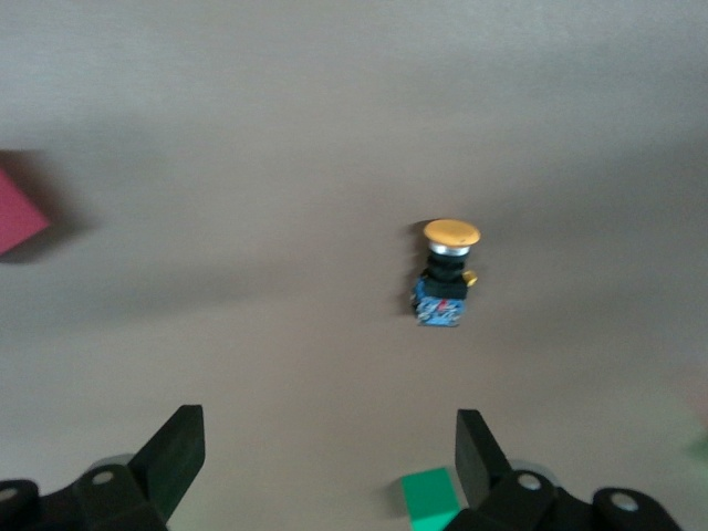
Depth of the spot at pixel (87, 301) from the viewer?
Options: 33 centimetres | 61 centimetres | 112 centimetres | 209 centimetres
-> 33 centimetres
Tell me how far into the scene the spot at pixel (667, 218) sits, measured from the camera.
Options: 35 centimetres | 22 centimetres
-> 35 centimetres
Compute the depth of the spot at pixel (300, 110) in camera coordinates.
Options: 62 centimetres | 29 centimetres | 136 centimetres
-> 29 centimetres
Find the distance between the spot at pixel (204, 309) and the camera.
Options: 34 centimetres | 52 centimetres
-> 34 centimetres
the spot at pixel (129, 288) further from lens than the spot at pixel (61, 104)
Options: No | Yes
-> Yes
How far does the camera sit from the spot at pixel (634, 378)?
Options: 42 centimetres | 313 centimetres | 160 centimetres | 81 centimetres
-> 42 centimetres
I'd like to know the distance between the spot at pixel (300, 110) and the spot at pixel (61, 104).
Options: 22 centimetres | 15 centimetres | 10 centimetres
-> 15 centimetres
